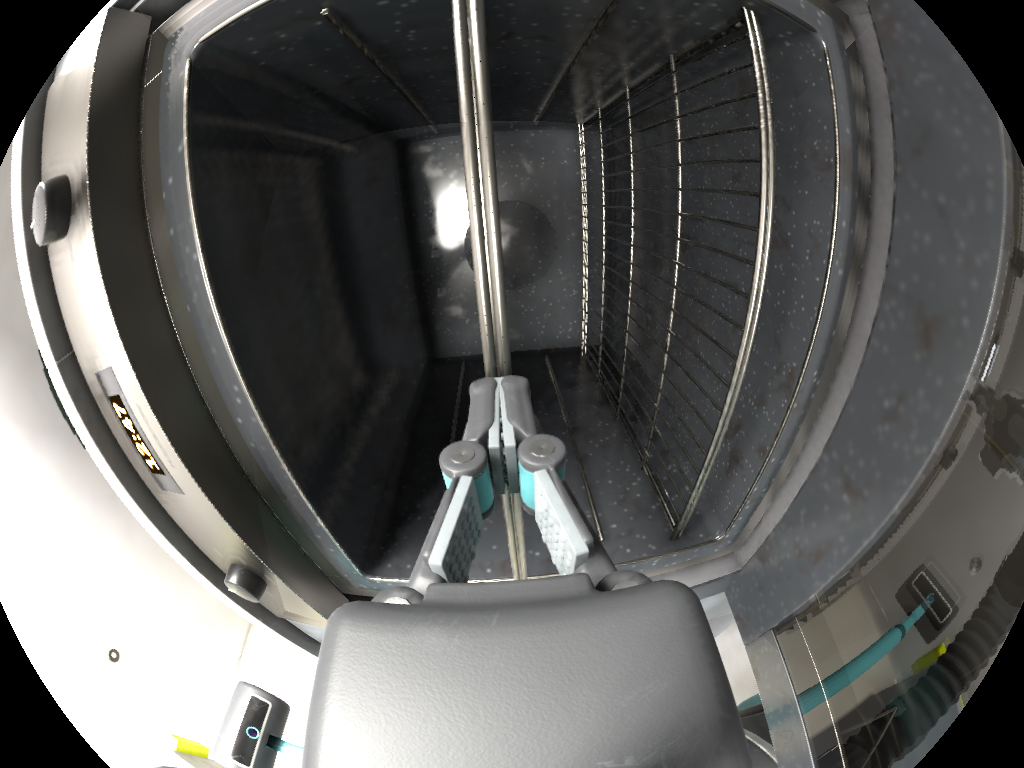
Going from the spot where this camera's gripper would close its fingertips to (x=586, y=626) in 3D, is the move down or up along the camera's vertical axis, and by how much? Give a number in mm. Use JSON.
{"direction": "down", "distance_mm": 24}

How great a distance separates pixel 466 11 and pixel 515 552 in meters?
0.293

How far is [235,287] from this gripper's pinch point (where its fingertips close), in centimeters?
18.3

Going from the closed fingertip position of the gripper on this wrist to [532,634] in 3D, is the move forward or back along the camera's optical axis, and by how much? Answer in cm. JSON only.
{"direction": "back", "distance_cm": 9.3}

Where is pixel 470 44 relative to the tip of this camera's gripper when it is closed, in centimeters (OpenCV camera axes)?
(-1.1, -13.3, -6.2)

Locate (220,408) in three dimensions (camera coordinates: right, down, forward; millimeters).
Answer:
(-202, 17, 170)

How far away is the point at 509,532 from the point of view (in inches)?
7.88

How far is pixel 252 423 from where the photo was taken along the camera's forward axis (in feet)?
0.579

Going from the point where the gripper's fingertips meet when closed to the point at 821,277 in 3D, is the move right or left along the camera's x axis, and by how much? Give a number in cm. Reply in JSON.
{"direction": "right", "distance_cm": 21.3}

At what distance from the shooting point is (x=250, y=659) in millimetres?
1122

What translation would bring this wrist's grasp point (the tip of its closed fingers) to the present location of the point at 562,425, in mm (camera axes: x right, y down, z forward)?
(78, 47, 349)

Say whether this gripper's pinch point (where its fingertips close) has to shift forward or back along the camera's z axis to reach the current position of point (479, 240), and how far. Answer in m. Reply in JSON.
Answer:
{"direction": "back", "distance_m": 0.023}

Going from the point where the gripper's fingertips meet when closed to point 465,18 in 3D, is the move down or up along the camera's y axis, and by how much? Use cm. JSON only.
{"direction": "up", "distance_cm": 14.4}

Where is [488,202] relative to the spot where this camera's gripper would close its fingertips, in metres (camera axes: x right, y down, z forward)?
(-0.004, -0.078, -0.030)

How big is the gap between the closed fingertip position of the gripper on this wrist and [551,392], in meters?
0.433

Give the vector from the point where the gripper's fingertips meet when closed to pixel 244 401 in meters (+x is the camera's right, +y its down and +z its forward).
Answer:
(-0.168, -0.003, 0.032)

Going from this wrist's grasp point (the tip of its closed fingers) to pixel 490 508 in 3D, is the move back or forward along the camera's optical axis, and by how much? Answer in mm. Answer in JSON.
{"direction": "back", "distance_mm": 28}

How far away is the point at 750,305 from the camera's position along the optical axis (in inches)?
6.69
